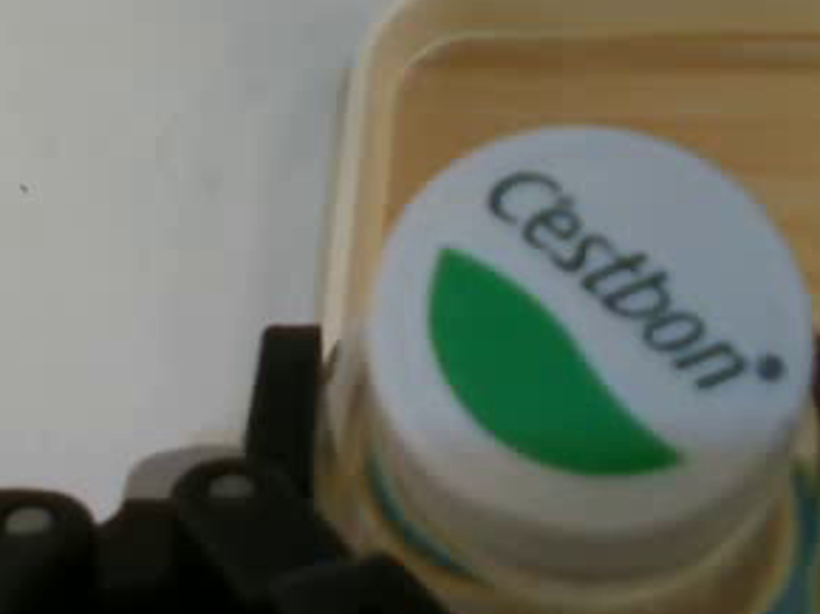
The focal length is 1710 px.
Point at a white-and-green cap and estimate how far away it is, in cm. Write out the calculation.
Pixel: (592, 326)
Edges: (590, 128), (590, 575)
Span in the image = 575 - 128 = 447 px
Real span ~ 4.0 cm
Distance = focal length * real span / span in the image = 1710 * 4.0 / 447 = 15.3 cm
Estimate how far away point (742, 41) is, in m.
0.330
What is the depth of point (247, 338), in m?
0.342
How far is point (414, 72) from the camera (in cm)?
34.6
